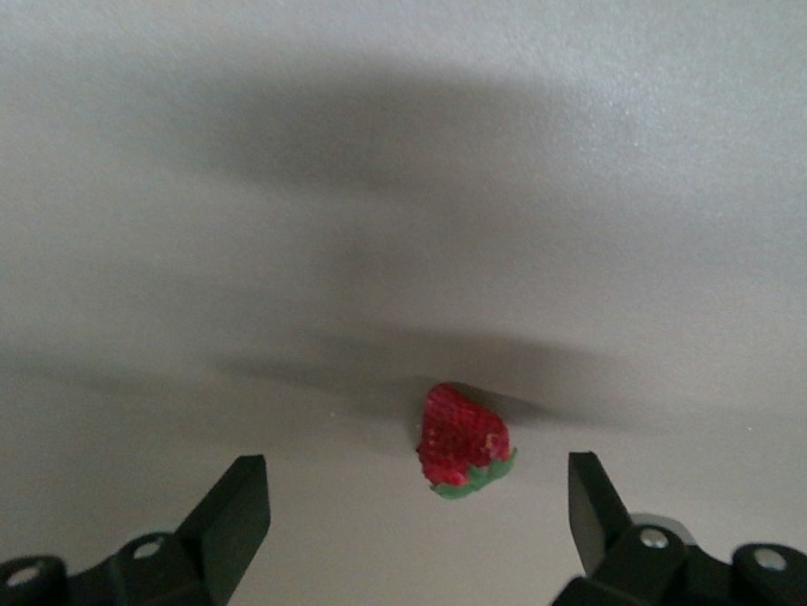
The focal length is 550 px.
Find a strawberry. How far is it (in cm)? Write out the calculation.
Position in the image: (466, 451)
Endpoints: (433, 387), (483, 487)
Apparent size = √((483 - 433)² + (487 - 387)²) = 112 px
True size ≈ 3.7 cm
Depth = focal length × true size / apparent size = 550 × 3.7 / 112 = 18.2 cm
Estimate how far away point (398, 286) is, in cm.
18.3
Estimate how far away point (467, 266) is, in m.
0.180
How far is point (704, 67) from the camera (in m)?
0.158
